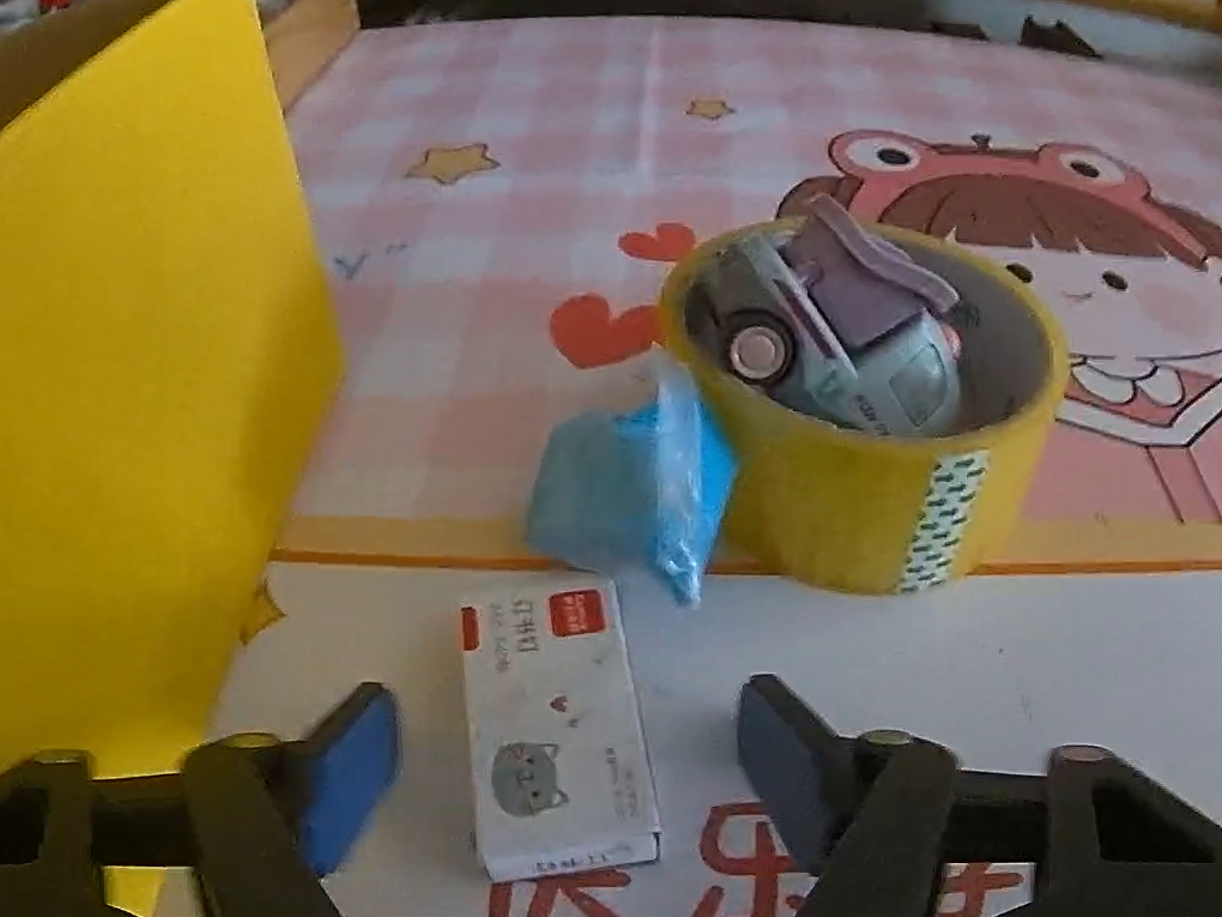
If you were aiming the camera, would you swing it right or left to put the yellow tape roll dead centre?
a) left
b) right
b)
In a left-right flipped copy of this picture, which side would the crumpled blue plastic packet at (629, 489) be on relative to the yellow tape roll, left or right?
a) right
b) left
a)
